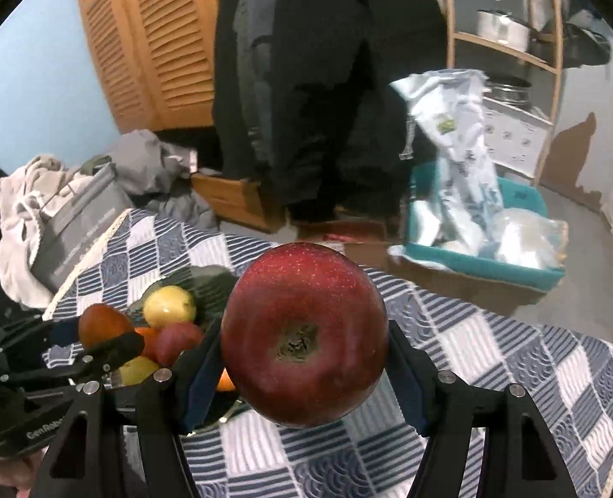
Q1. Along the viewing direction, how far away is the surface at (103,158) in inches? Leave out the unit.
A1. 22.8

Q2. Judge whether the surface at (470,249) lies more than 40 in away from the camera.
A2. No

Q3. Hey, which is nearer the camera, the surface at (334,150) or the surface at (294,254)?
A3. surface at (294,254)

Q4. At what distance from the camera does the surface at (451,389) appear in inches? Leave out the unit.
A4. 2.5

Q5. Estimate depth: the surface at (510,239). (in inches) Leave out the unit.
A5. 15.3

